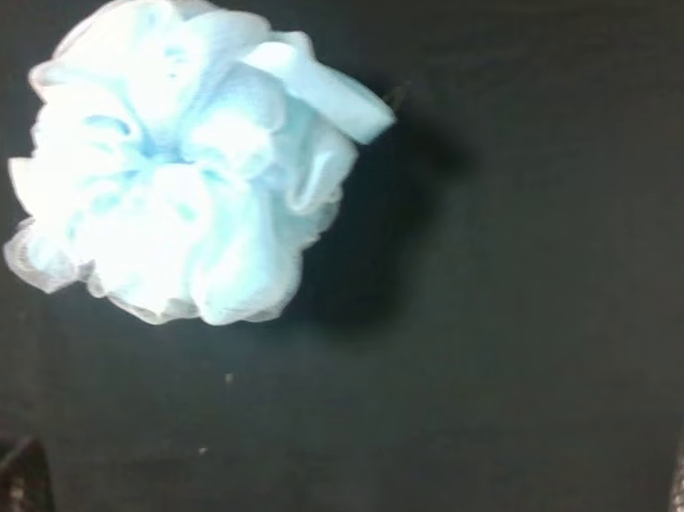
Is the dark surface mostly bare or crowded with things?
Mostly bare
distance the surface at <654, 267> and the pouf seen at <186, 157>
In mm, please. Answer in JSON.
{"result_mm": 236}
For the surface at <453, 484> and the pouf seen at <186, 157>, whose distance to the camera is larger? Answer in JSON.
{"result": "surface at <453, 484>"}
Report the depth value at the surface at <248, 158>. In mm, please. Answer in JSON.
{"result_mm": 320}
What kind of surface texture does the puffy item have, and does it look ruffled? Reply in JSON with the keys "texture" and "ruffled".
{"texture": "fine mesh", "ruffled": true}
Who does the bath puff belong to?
I can't tell who owns it from this photo.
